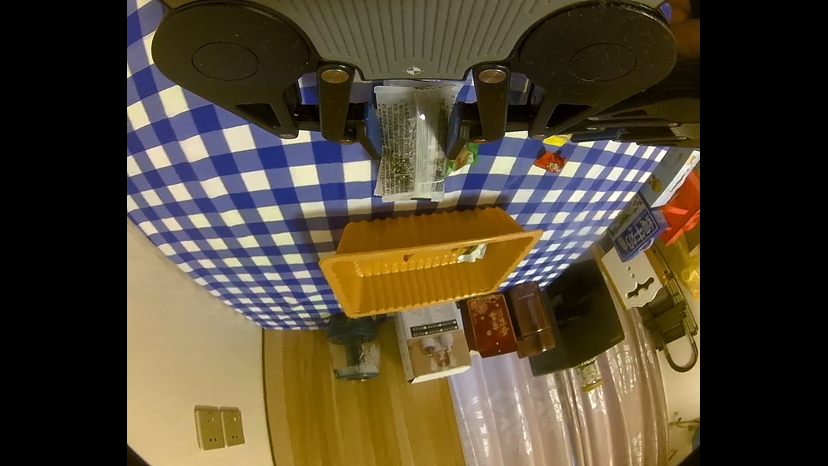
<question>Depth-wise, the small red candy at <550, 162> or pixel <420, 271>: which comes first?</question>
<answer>Should be the small red candy at <550, 162>.</answer>
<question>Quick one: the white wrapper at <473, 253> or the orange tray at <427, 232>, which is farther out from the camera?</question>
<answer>That would be the white wrapper.</answer>
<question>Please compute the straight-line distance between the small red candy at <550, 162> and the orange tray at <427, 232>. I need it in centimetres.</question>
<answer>Just about 17.3 cm.</answer>
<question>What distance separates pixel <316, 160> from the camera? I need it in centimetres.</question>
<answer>It's 24.6 cm away.</answer>
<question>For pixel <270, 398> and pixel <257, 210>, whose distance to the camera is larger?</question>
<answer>The more distant is pixel <270, 398>.</answer>
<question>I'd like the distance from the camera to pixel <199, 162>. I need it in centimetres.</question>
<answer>Somewhere near 20.5 cm.</answer>
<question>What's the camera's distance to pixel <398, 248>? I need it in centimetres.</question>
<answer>28.7 cm from the camera.</answer>
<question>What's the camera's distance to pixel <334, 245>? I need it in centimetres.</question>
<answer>The camera is 37.1 cm from pixel <334, 245>.</answer>
